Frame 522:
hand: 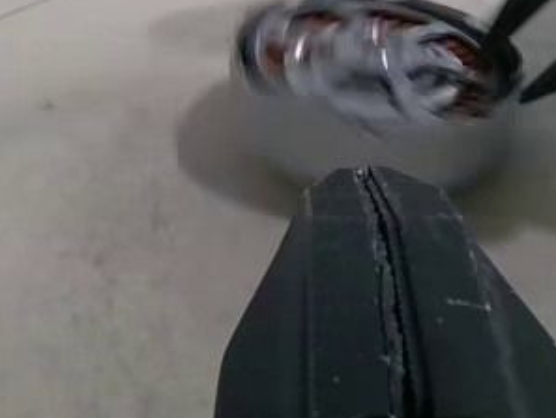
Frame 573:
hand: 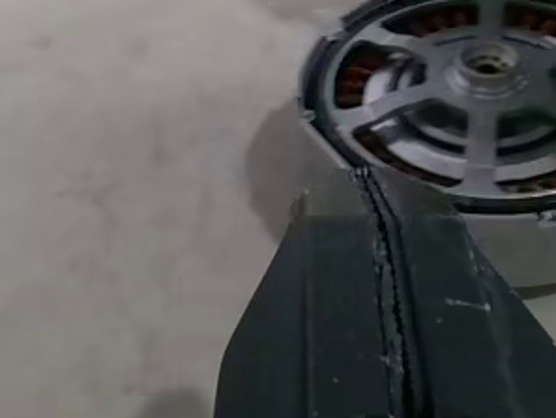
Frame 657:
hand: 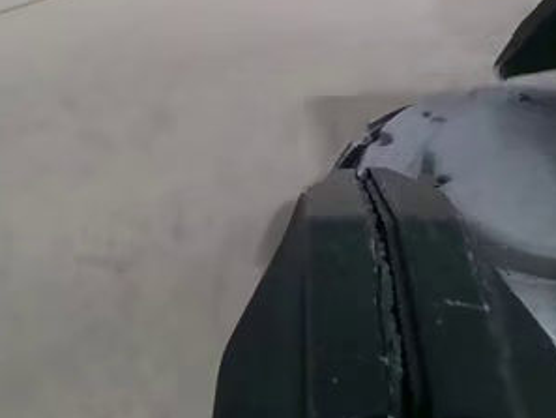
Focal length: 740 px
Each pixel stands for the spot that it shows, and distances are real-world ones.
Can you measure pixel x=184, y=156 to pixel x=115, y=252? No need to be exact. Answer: About 45 millimeters
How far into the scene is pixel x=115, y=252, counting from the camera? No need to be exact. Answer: About 229 millimeters
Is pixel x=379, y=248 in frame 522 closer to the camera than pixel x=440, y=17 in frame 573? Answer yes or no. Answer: Yes
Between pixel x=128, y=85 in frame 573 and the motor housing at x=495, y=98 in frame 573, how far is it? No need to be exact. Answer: About 130 millimeters
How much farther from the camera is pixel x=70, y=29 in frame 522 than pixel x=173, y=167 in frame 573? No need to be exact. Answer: 113 millimeters
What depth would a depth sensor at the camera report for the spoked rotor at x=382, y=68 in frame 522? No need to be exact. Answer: About 218 millimeters
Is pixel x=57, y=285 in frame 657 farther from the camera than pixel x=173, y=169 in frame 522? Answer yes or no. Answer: No
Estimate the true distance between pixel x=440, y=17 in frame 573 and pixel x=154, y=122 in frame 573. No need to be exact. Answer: About 96 millimeters
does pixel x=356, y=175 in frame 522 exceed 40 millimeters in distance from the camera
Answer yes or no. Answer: Yes
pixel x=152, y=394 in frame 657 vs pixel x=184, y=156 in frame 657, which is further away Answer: Pixel x=184, y=156 in frame 657
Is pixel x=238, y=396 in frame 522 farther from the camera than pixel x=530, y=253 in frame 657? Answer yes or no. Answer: No
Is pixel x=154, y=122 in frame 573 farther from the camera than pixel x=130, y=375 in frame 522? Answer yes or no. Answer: Yes
